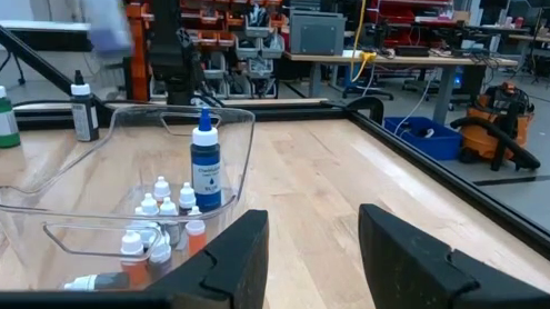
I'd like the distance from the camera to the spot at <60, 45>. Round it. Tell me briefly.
Depth: 413 cm.

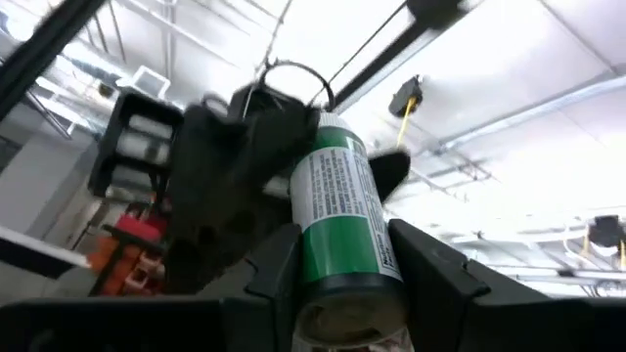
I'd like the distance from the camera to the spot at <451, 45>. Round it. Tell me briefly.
Depth: 235 cm.

